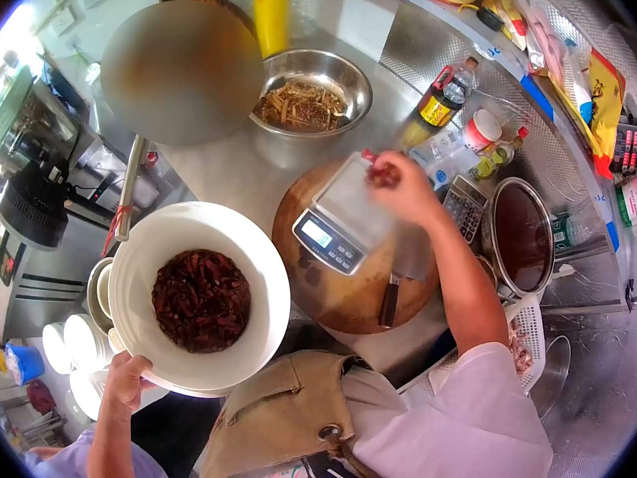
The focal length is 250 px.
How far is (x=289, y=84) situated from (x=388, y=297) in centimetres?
66.7

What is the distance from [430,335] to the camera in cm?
57.8

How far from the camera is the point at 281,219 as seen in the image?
1.824 ft

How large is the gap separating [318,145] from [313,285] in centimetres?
42.0

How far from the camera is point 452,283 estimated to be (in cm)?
32.6

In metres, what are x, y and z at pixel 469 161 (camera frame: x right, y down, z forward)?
(0.485, -0.245, 0.648)

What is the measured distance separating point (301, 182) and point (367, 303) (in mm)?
308

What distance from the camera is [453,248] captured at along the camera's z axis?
0.313 metres

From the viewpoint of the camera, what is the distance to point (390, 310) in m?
0.503

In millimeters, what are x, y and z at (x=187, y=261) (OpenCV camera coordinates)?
(-360, 64, 605)

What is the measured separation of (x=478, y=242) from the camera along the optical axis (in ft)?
2.061

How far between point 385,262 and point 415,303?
0.120m

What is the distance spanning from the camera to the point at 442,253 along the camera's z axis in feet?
1.098

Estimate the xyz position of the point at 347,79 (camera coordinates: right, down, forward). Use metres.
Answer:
(0.083, -0.455, 0.591)

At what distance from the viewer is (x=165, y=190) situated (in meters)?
1.160

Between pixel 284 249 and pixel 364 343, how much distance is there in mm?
305

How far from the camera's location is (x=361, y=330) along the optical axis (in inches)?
19.90
